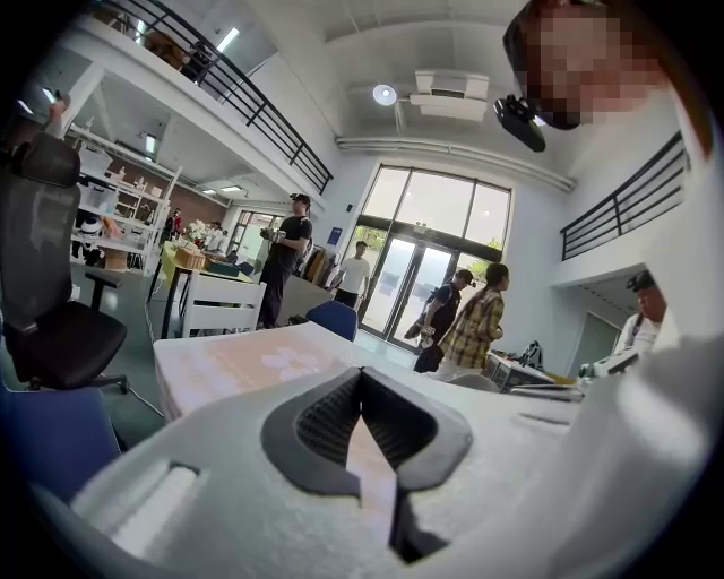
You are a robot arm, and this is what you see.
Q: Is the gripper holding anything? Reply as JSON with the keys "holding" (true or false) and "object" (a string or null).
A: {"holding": false, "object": null}
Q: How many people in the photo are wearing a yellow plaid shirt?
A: Just one
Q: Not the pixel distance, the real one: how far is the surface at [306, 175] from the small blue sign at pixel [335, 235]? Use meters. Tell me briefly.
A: roughly 1.73 m
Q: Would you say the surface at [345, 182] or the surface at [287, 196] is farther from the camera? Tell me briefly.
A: the surface at [345, 182]
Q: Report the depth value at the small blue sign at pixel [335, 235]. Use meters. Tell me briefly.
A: About 4.18 m.
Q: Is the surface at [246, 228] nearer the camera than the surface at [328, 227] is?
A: No
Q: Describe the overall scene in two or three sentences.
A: This is a wide fisheye view of a bright, high-ceilinged room with white walls, upper walkways with black railings and a tall set of glass doors. Several people are standing or walking about among tables, chairs and shelves. A table with a pale pink covering is in front of the camera, and an empty black office chair is on the left.
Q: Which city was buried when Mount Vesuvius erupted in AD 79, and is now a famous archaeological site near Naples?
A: Pompeii was buried by the eruption of Mount Vesuvius in AD 79.
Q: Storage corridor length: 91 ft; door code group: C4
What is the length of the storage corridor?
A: 91 ft
